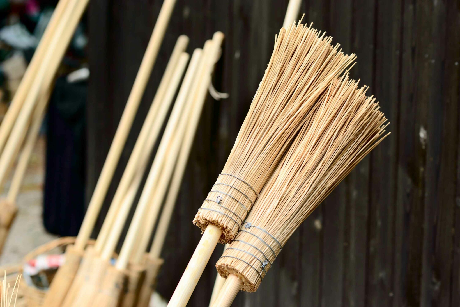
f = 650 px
<question>I'd like to know which is nearer the camera: the bundled straw at (272, 122) or the pale wooden stick at (142, 140).
[A] the pale wooden stick [B] the bundled straw</question>
<answer>B</answer>
<question>I'd like to know which is nearer the camera: the surface at (349, 230) or the surface at (315, 73).
[A] the surface at (349, 230) [B] the surface at (315, 73)</question>
<answer>B</answer>
<question>What's the distance from my viewpoint to the surface at (366, 70)?
[A] 196.4 cm [B] 112.3 cm [C] 64.2 cm [D] 36.7 cm</question>
<answer>B</answer>
<question>Is the surface at (338, 37) nearer than 170 cm to the camera or not?
[A] No [B] Yes</question>
<answer>B</answer>
